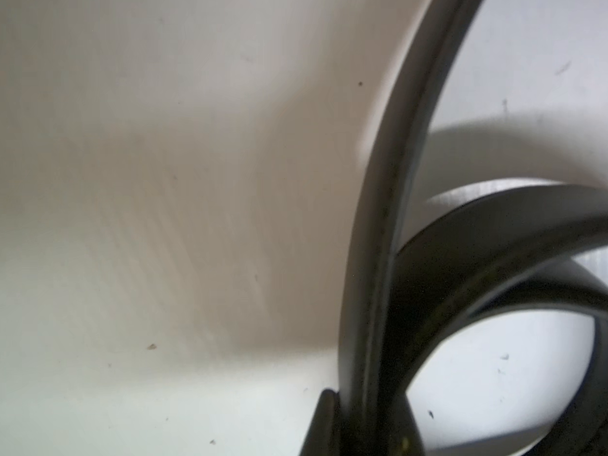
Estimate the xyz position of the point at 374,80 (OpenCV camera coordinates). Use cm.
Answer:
(1.9, -3.6, 8.2)

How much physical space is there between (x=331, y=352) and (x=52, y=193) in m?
0.09

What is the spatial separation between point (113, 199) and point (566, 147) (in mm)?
129

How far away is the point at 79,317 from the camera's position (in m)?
0.12

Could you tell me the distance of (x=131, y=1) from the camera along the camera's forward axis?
8.5 cm

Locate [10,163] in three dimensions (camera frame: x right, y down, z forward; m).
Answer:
(-0.077, -0.016, 0.103)

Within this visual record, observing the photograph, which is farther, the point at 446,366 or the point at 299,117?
the point at 446,366

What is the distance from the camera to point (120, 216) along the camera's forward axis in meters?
0.10

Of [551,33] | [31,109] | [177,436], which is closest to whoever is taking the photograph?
[551,33]

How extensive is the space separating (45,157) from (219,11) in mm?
60

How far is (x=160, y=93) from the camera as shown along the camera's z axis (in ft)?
0.30

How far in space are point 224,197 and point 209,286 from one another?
2.9 centimetres

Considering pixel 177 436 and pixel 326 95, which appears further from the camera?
pixel 177 436

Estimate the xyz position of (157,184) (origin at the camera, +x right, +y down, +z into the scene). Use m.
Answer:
(-0.040, -0.011, 0.100)

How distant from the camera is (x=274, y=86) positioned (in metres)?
0.09

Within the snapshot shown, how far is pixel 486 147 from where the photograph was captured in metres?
0.08

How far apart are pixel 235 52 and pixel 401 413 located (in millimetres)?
92

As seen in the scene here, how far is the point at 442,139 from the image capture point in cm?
8.5

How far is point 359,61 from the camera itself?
8.1cm

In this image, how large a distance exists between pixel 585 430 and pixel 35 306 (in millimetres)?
199

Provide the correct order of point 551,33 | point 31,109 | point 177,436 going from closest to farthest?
point 551,33, point 31,109, point 177,436

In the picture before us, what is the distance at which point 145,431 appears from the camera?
0.444 feet

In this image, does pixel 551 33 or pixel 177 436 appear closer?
pixel 551 33
